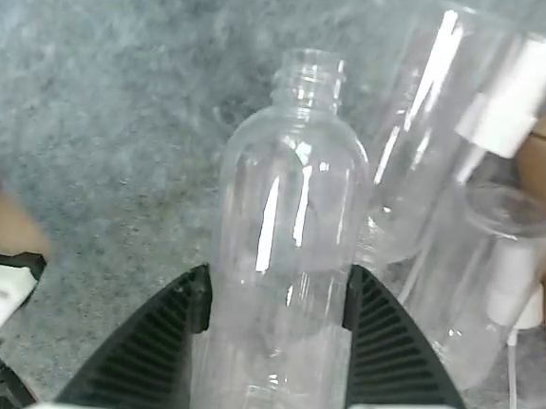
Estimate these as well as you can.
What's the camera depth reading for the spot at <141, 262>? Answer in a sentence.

In this image, the depth of the spot at <141, 262> is roughly 8.0 inches.

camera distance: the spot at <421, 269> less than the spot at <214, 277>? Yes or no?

no

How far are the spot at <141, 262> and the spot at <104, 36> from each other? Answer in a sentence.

The distance of the spot at <141, 262> from the spot at <104, 36> is about 3.9 inches.

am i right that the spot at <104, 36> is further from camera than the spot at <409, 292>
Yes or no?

no

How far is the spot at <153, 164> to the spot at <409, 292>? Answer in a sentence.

The vector from the spot at <153, 164> to the spot at <409, 292> has a length of 5.4 inches.

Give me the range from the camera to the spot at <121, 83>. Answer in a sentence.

Looking through the camera, the spot at <121, 83> is about 6.8 inches away.

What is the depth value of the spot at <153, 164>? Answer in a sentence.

The range from the camera to the spot at <153, 164> is 7.3 inches.

